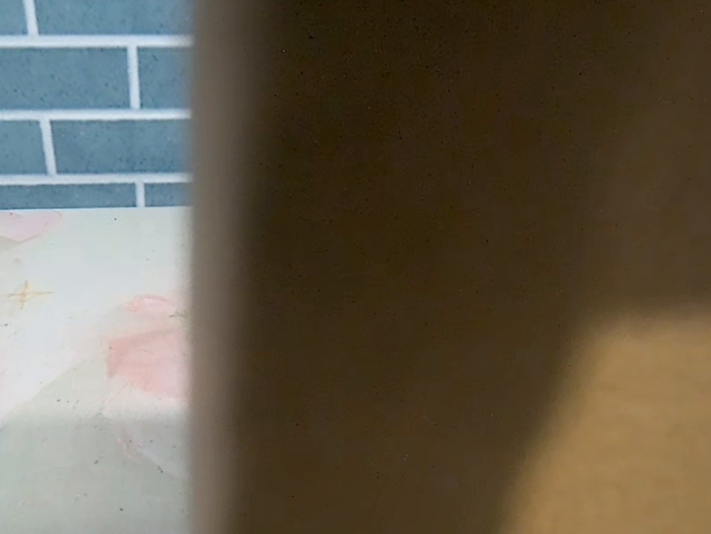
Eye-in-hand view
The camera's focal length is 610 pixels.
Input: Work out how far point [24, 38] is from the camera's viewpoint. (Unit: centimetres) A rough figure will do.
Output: 40 cm
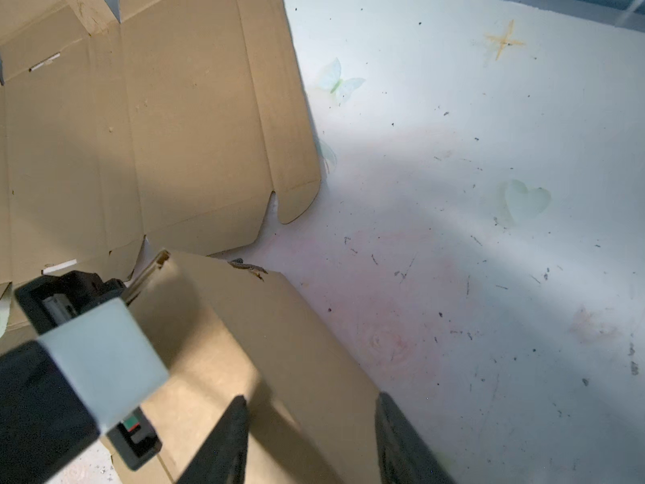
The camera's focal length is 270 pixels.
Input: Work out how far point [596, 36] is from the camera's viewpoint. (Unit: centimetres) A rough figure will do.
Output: 25 cm
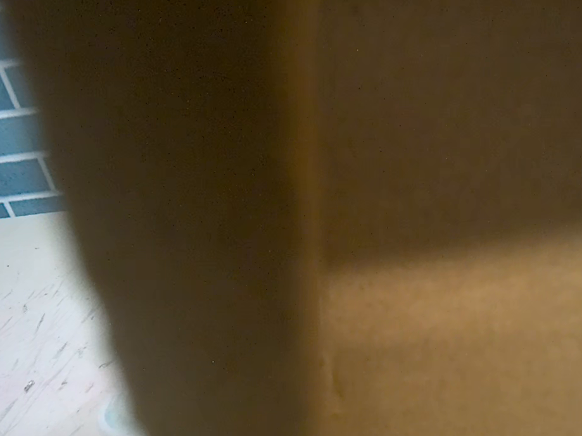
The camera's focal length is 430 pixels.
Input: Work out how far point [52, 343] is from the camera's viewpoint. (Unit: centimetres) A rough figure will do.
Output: 27 cm
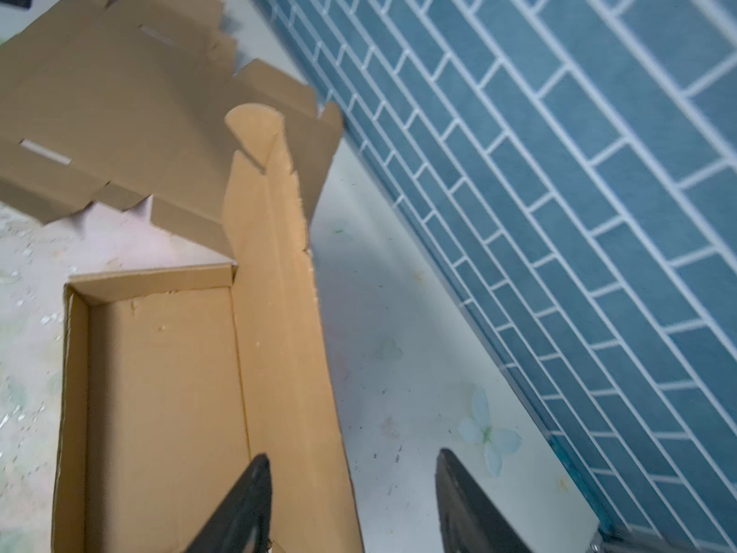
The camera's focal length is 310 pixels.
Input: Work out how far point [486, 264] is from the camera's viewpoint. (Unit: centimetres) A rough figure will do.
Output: 52 cm
